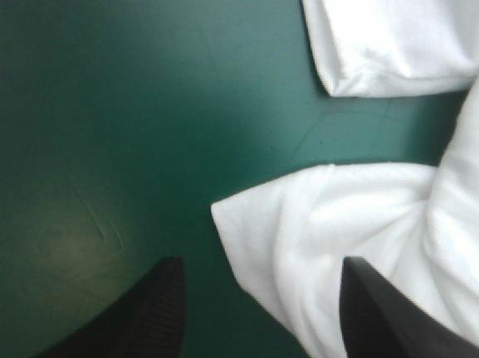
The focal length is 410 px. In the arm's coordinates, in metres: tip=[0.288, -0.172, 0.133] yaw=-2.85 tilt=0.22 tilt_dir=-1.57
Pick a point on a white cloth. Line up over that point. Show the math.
White cloth: pixel (445, 231)
Where the gripper would land: (258, 238)
Offset right in the image ≈ 0.068 m
Offset up in the image ≈ 0.006 m
Image right, in the arm's axes = (cos(yaw), sin(yaw)) = (cos(-2.85), sin(-2.85)) = (-0.958, -0.287)
Image up, in the arm's axes = (-sin(yaw), cos(yaw)) = (0.287, -0.958)
Move = offset right × image right + offset up × image up = 0.068 × (-0.958, -0.287) + 0.006 × (0.287, -0.958) = (-0.063, -0.025) m
Goal = tip + move = (0.288, -0.172) + (-0.063, -0.025) = (0.225, -0.197) m
Length of the move = √((-0.063)² + (-0.025)²) = 0.068 m
Already lined up (within 0.02 m)? 0.068 ≥ 0.02, so no
